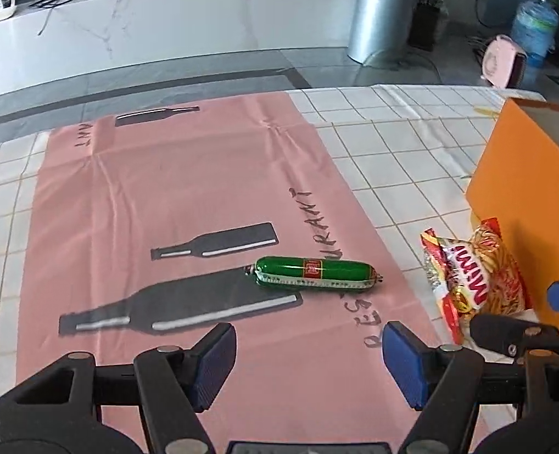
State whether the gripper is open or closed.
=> Open
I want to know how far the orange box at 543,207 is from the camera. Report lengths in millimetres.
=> 274
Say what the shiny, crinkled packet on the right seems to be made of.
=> Thin plastic or foil
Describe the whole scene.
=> A gripper with blue-padded fingers is over a table with a white, grid-patterned surface and a pink sheet printed with dark bottle shapes. A shiny green object with a red label lies on the sheet, and a crinkled red and yellow packet sits to the right beside an orange box. A grey floor and a pale wall are visible in the background.
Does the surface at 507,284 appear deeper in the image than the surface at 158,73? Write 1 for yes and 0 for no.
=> 0
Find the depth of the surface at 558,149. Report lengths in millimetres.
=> 252
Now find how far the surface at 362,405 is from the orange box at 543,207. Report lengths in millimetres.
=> 206
